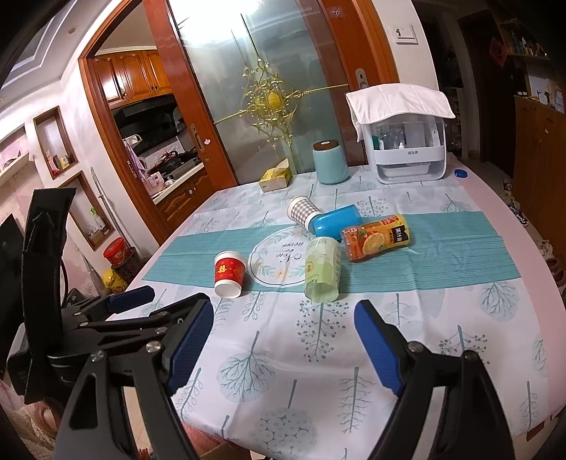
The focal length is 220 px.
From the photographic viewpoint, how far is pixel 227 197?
0.894 meters

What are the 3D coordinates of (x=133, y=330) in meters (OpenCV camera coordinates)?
(-0.086, 0.049, 0.095)

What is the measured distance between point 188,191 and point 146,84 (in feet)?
3.964

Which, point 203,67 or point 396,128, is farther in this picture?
point 203,67

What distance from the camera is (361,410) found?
7.71 inches

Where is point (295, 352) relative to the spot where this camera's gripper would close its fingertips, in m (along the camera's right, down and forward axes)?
(0.017, 0.125, 0.163)

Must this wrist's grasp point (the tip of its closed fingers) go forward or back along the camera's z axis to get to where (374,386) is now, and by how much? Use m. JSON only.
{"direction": "forward", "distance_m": 0.086}

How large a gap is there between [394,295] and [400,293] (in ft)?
0.037

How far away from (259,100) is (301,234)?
0.612 meters

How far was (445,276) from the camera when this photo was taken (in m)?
0.297

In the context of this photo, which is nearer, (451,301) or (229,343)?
(451,301)

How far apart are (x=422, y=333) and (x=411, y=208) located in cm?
33.5

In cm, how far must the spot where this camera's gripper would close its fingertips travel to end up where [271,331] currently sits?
23.3

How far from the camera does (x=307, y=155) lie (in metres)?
0.857

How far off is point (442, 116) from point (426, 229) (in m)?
0.325

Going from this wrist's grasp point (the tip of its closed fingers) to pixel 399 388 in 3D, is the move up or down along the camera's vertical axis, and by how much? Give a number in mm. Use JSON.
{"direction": "down", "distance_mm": 18}

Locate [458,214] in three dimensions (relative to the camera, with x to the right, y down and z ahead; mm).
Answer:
(424, -72, 395)

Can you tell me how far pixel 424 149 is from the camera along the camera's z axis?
474 mm

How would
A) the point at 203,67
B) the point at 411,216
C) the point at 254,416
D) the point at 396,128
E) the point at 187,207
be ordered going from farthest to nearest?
the point at 187,207
the point at 203,67
the point at 396,128
the point at 411,216
the point at 254,416

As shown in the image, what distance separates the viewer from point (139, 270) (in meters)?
1.370

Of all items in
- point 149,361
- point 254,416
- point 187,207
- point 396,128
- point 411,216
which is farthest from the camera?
point 187,207

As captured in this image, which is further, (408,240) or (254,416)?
(408,240)

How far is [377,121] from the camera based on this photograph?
453 millimetres

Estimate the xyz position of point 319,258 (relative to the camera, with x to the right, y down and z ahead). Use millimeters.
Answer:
(59, 24, 353)

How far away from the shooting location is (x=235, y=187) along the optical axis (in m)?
0.980

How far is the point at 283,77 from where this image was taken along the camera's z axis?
0.653m

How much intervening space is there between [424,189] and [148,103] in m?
2.217
